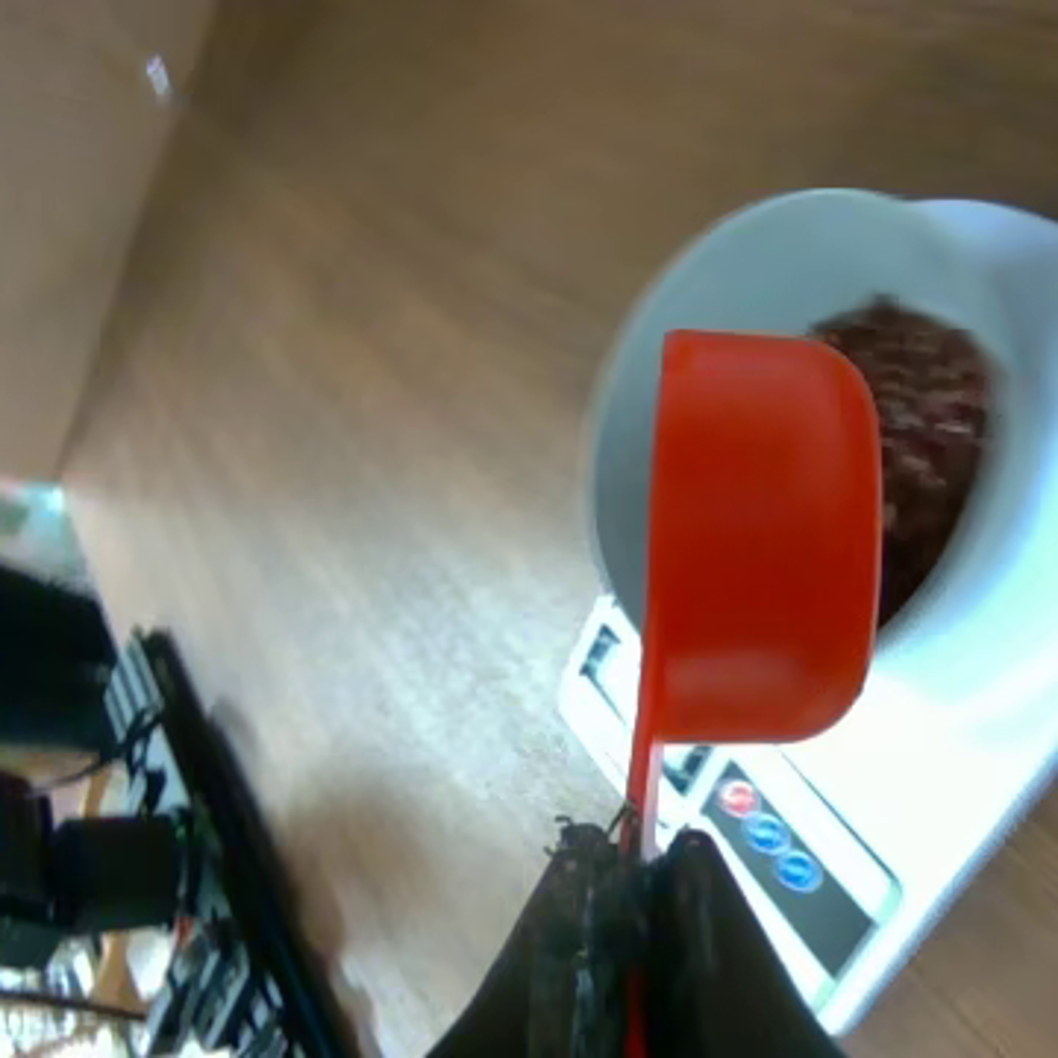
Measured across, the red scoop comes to 1 inch.
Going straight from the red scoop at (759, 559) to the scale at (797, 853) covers 8 inches.
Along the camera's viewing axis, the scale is 11 inches out.
